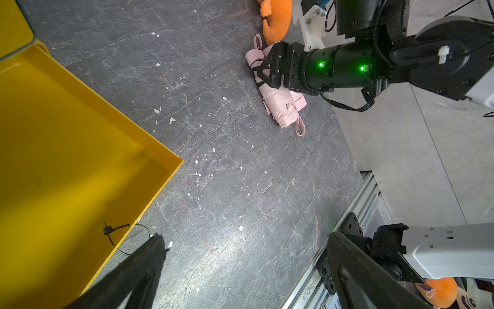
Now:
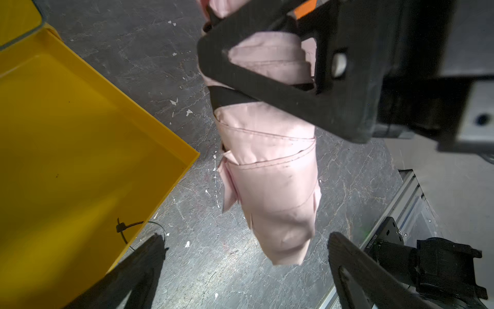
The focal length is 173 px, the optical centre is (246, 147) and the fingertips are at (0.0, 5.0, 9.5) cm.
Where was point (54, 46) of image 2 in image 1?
[40, 59]
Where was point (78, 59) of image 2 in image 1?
[64, 71]
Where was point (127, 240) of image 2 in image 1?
[114, 242]
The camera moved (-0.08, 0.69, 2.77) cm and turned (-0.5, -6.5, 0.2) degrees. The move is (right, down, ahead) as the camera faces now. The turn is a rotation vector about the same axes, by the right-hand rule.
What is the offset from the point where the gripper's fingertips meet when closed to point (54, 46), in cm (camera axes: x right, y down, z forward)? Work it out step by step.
In image 1: (40, 59)
Lens distortion: small
Without the rotation = (40, 59) rotated by (0.5, 6.5, -0.2) degrees = (81, 68)
Disparity in x = 81 - 54 = 27 px
Pixels from centre = 81 - 246 = -165 px
Depth = (focal length · move right - pixels from centre · move ahead) / disparity = (173 · (-0.08) - (-165) · 2.77) / 27 = (-13.84 - (-457.05)) / 27 = 443.21 / 27 = 16.4 cm
Right of the camera ≈ -18.3 cm
Down from the camera ≈ -9.0 cm
Offset = (right, down, depth) - fingertips = (-18.3, -9.0, 16.4) - (0.0, 5.0, 9.5) = (-18.3, -14.0, 6.9) cm
Between the fingers? no
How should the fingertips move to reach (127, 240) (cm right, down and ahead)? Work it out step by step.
In image 1: (114, 242)
Lens distortion: small
Without the rotation = (114, 242) rotated by (0.5, 6.5, -0.2) degrees = (143, 234)
Disparity in x = 143 - 127 = 16 px
Pixels from centre = 143 - 246 = -103 px
Depth = (focal length · move right - pixels from centre · move ahead) / disparity = (173 · (-0.08) - (-103) · 2.77) / 16 = (-13.84 - (-285.31)) / 16 = 271.47 / 16 = 17.0 cm
Right of the camera ≈ -11.7 cm
Down from the camera ≈ 8.6 cm
Offset = (right, down, depth) - fingertips = (-11.7, 8.6, 17.0) - (0.0, 5.0, 9.5) = (-11.7, 3.6, 7.5) cm
Between the fingers? no
